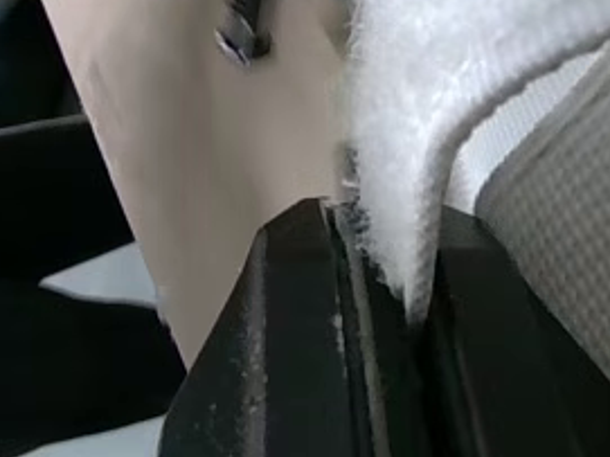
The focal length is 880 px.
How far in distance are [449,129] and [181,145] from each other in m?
0.256

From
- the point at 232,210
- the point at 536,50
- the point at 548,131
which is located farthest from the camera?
the point at 232,210

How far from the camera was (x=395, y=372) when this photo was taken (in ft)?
0.217

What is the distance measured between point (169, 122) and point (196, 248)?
0.049 meters

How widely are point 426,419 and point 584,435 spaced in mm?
11

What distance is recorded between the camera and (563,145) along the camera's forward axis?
84mm

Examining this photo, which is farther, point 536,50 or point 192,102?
point 192,102

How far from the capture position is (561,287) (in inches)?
3.49

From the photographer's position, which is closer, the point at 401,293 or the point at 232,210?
the point at 401,293

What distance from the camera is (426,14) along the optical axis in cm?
7.1

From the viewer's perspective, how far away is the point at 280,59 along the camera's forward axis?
261 mm

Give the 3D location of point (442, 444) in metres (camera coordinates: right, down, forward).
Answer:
(0.010, 0.015, 0.064)

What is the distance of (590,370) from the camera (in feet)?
0.219

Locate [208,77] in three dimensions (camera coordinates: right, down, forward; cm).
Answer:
(-3.3, -5.2, 29.7)

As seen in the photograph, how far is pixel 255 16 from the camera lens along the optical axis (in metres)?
0.225

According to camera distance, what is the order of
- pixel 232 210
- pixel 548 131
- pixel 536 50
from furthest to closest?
pixel 232 210, pixel 548 131, pixel 536 50

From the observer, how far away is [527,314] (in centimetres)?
6.9

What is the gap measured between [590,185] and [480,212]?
0.011 meters

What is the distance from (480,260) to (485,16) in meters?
0.020

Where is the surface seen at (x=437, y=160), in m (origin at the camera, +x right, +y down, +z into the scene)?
(0.010, -0.005, 0.069)

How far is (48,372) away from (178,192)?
0.586m

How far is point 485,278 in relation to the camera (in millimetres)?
72
